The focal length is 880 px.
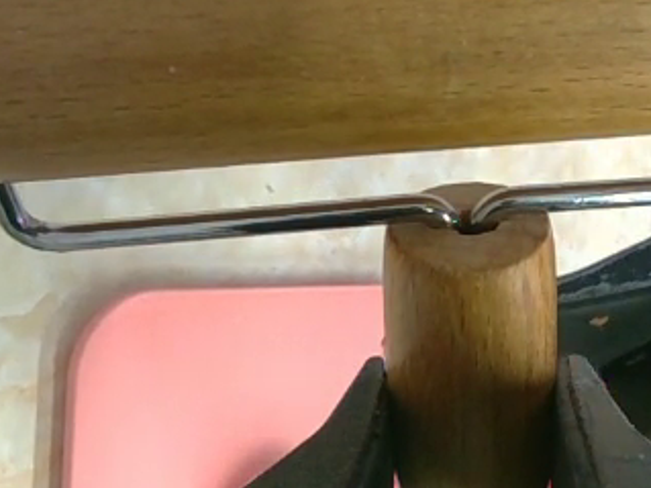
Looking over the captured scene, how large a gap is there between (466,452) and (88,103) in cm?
6.5

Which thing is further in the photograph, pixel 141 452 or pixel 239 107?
pixel 141 452

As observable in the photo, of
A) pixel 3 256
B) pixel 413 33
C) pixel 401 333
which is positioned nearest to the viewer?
pixel 413 33

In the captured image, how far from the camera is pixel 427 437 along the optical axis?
0.393 ft

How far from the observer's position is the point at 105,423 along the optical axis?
1.246ft

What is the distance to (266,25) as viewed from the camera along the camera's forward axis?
89 millimetres

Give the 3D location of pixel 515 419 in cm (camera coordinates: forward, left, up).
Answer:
(11.7, -2.6, -2.4)

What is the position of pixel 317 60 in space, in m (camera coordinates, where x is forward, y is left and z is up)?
(0.090, 0.000, 0.018)

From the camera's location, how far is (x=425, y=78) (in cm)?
9.0

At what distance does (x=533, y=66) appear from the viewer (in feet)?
0.291

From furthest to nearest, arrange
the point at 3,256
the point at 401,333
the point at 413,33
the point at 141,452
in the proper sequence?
the point at 141,452
the point at 3,256
the point at 401,333
the point at 413,33

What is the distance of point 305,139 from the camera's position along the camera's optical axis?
97 millimetres

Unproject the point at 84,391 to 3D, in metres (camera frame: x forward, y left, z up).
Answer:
(0.372, 0.093, -0.059)

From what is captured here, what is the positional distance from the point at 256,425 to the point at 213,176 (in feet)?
0.402

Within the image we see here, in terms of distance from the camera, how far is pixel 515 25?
8.7 centimetres

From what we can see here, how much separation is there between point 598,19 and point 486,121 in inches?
0.63

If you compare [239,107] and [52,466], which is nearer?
[239,107]

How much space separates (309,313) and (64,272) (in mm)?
135

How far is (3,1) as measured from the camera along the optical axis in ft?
0.302

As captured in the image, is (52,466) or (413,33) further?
(52,466)

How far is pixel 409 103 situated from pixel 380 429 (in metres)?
0.044

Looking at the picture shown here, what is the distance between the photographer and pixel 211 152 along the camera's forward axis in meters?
0.099

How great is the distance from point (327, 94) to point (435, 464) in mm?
56
